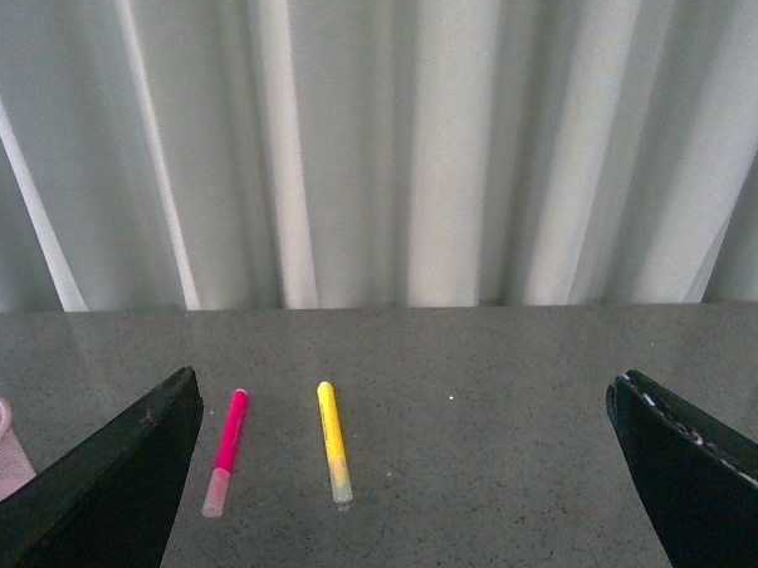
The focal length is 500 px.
How distant is the pink pen from the gripper fingertips? Give it in cm. Round it. Use a full sentence.
Answer: Distance from the claw tips to the pink pen is estimated at 39 cm.
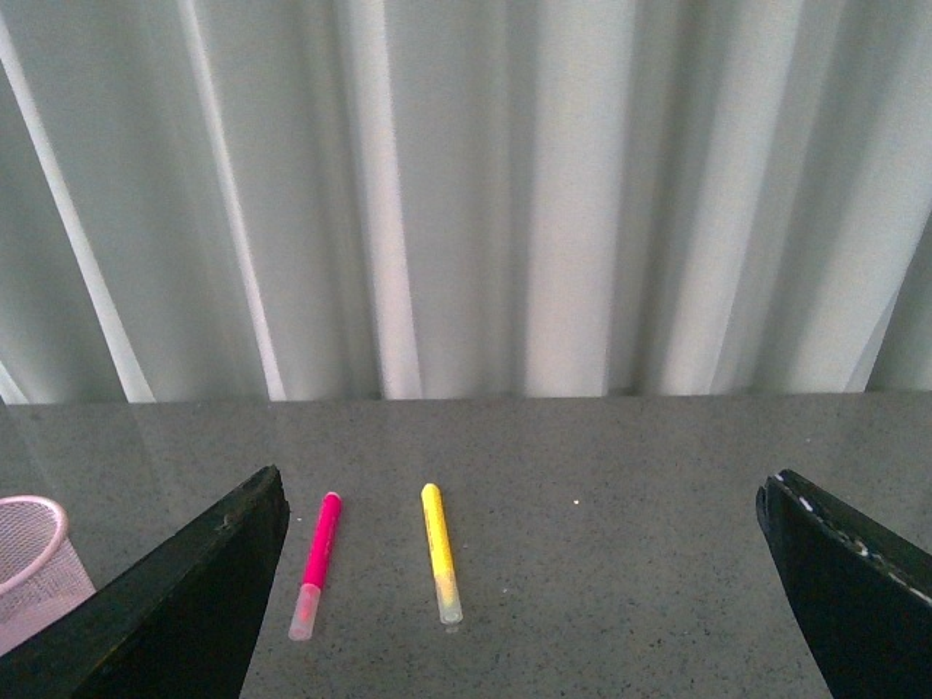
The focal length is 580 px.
How distant is the yellow marker from the gripper fingertips? Give it in cm. Round it. Use a full sentence.
Answer: Distance from the claw tips to the yellow marker is estimated at 37 cm.
